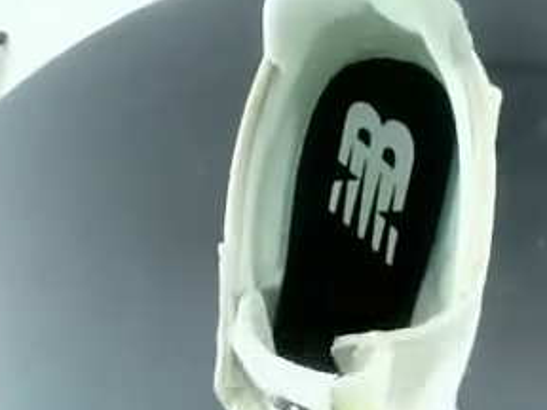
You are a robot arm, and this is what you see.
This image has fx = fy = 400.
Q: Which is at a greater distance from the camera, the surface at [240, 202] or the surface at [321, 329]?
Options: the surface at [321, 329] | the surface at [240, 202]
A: the surface at [321, 329]
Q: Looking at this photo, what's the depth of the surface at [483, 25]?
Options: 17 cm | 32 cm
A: 17 cm
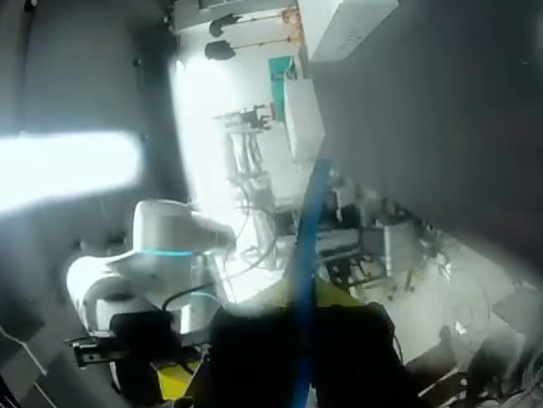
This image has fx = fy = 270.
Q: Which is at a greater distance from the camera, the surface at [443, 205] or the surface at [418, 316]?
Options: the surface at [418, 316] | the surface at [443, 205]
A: the surface at [418, 316]
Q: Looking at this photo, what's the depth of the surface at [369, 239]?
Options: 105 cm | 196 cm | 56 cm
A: 196 cm
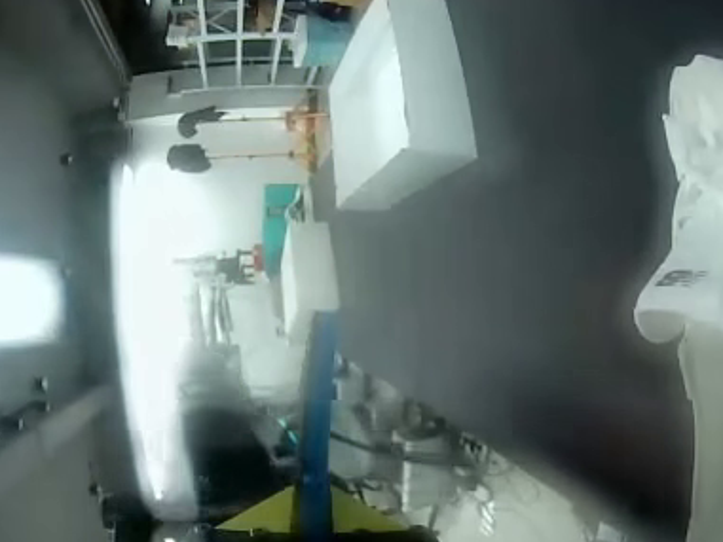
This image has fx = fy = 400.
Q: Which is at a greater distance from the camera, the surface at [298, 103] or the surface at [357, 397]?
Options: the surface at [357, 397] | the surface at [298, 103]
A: the surface at [298, 103]
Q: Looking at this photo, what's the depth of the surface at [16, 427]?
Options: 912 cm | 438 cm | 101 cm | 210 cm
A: 210 cm
